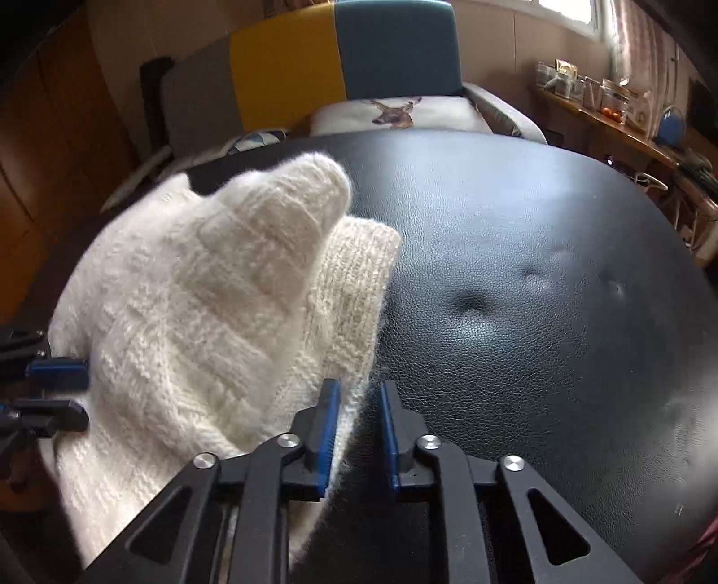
Input: Please report the distance between the lens and the black leather tabletop near x=538, y=292. In millimetres, please.
Output: Approximately 129 millimetres
Input: Is the gap between the camera and the deer cushion near x=395, y=112 smaller than 830 millimetres? Reply YES or NO.
Output: YES
Input: Compute the depth of the sweater near x=202, y=292 in camera coordinates. In millimetres, please.
Output: Approximately 110 millimetres
